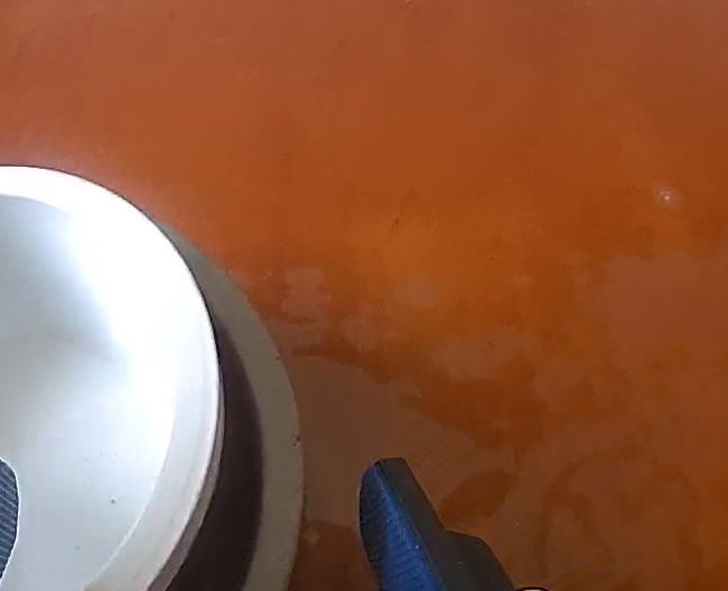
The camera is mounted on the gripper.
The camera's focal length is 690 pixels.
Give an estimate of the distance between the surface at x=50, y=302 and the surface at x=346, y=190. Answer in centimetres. About 10.3 cm
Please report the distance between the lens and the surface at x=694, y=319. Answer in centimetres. About 20.2 cm
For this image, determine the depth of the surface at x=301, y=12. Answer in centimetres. About 26.9 cm
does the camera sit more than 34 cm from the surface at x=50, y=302 Nope
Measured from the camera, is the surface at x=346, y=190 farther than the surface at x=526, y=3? Nope
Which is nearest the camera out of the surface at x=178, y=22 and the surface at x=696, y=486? The surface at x=696, y=486
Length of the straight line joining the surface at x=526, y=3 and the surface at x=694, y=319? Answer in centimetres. About 16.3 cm
